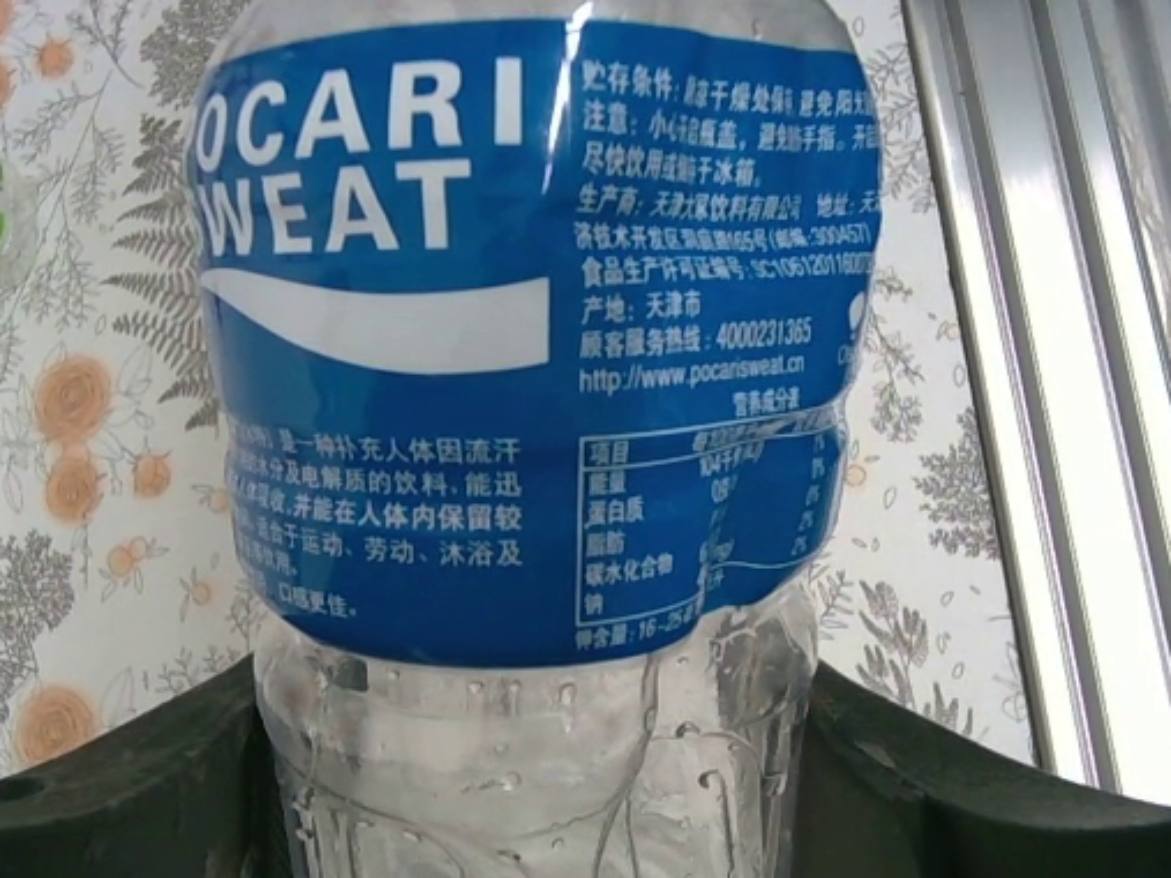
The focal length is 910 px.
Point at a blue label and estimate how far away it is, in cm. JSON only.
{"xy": [534, 278], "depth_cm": 6.3}
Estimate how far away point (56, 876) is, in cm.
6.0
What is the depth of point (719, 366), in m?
0.07
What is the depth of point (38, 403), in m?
0.41
